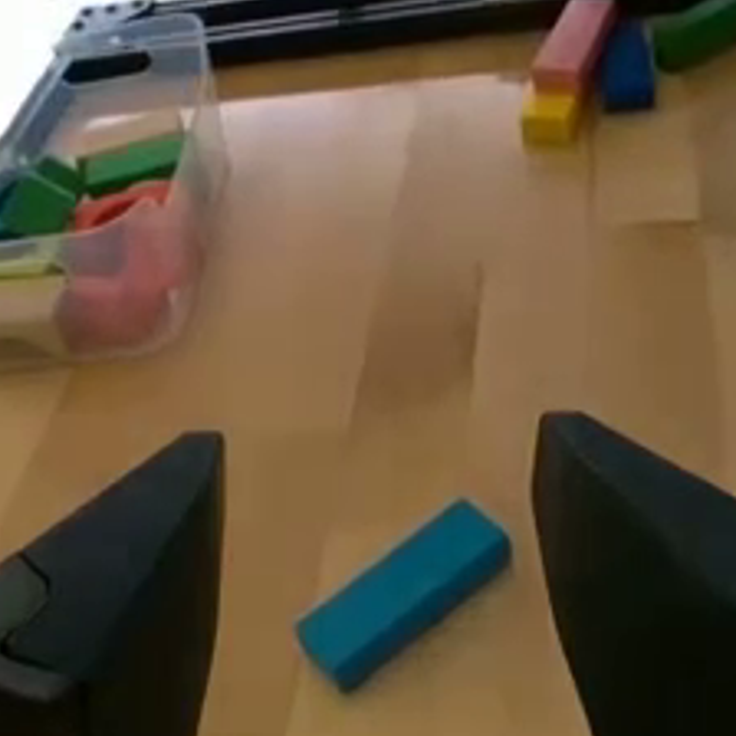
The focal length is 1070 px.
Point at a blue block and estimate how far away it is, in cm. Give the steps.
Pixel: (405, 586)
Endpoints: (313, 666), (494, 523)
Apparent span = √((494 - 313)² + (666 - 523)²) = 231 px
Real span ≈ 7.8 cm
Distance from the camera = focal length · real span / apparent span = 1070 · 7.8 / 231 = 36.1 cm
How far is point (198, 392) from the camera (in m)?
0.473
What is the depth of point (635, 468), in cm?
9.0
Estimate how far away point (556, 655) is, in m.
0.337
